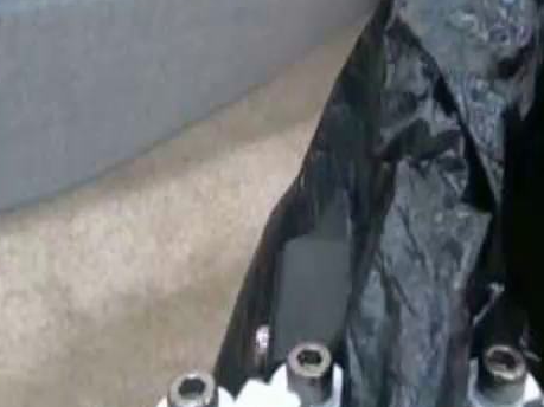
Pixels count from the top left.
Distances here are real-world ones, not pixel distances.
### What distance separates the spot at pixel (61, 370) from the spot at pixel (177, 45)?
Roughly 24.6 cm

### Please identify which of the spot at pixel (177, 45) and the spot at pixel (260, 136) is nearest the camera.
The spot at pixel (177, 45)

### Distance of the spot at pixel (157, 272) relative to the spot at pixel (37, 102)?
Roughly 15.6 cm

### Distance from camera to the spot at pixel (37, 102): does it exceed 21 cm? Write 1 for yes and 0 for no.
1

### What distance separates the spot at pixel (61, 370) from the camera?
Roughly 47.7 cm

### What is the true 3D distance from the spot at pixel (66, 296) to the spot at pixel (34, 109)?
Roughly 12.2 cm

